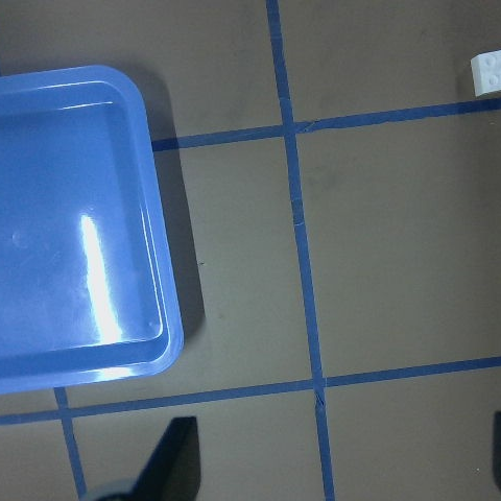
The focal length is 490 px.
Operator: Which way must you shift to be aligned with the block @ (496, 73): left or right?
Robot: right
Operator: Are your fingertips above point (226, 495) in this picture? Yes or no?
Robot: yes
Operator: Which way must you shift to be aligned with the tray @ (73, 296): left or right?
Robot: left
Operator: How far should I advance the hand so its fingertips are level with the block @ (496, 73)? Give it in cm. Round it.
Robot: 27
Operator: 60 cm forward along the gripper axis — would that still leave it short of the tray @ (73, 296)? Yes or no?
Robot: no
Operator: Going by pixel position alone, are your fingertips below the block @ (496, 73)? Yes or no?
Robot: yes
